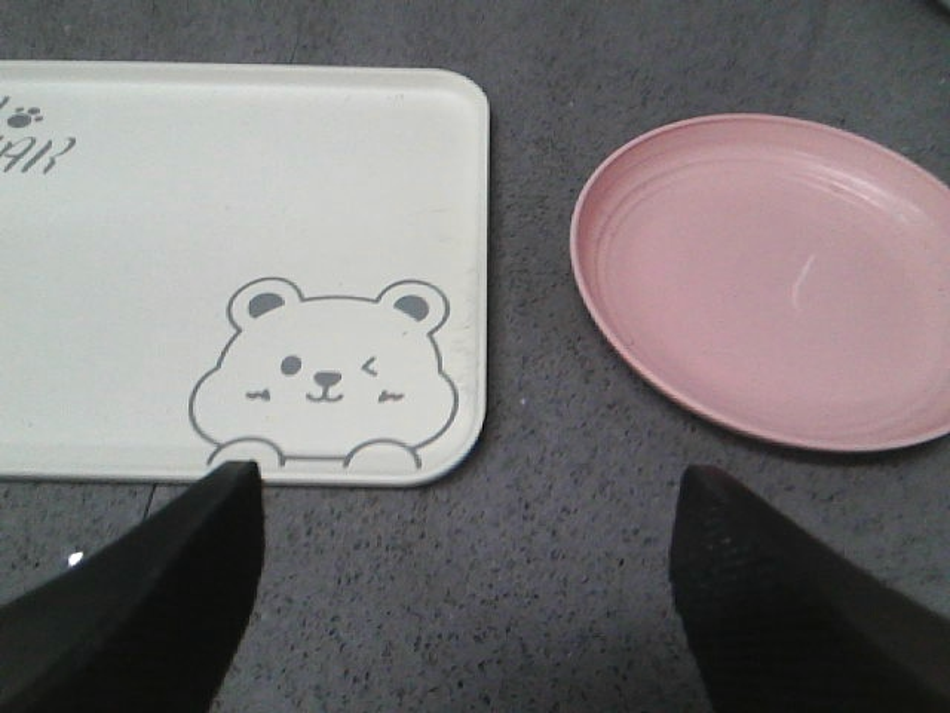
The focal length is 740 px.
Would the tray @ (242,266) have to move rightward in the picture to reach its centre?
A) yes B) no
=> A)
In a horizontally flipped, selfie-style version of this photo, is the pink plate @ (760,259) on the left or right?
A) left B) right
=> A)
